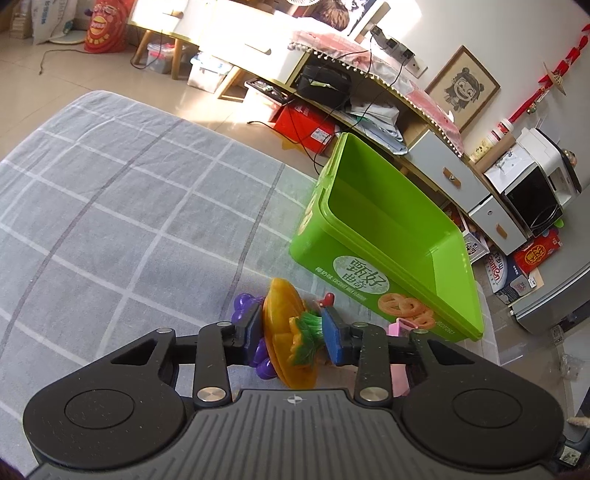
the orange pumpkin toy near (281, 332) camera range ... 0.13 m
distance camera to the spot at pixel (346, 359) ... 0.10 m
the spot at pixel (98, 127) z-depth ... 0.22 m
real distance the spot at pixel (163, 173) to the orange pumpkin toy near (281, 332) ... 0.20 m
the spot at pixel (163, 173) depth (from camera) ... 0.24 m
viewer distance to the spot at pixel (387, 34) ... 0.89 m
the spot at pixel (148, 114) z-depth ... 0.27 m
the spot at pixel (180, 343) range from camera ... 0.09 m
